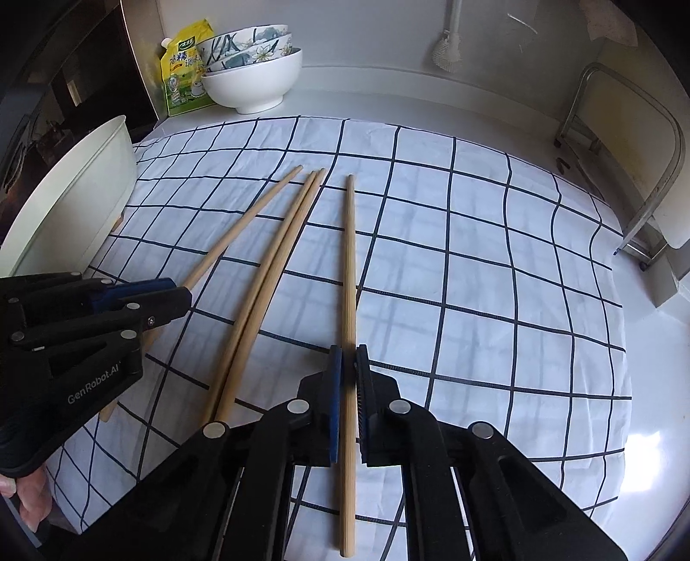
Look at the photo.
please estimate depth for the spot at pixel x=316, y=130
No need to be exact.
Looks like 20 cm.
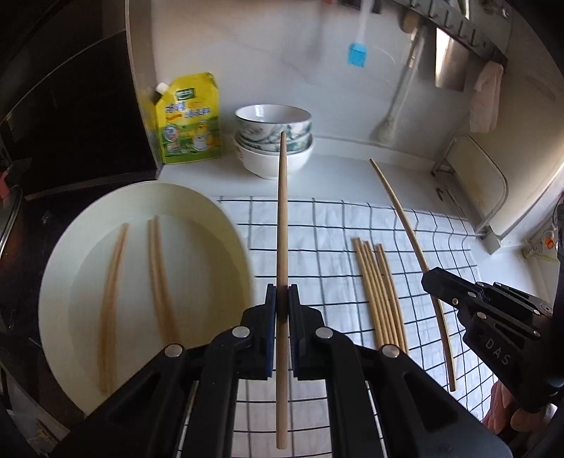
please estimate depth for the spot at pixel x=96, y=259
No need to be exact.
Looks like 23 cm.
